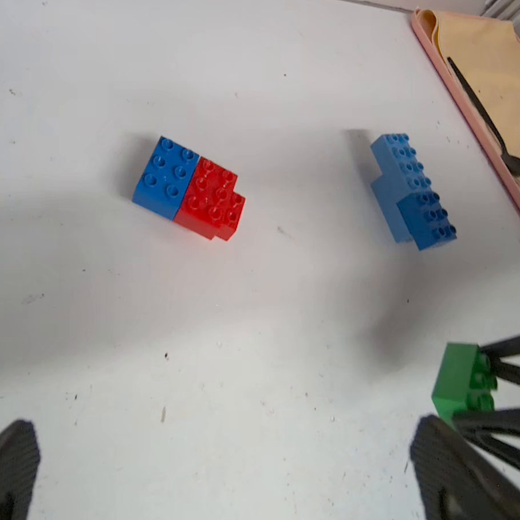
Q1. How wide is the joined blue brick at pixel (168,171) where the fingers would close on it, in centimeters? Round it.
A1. It measures about 3 cm.

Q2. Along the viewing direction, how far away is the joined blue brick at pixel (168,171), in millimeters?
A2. Around 290 mm.

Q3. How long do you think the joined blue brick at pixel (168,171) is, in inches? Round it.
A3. Looks like 2 in.

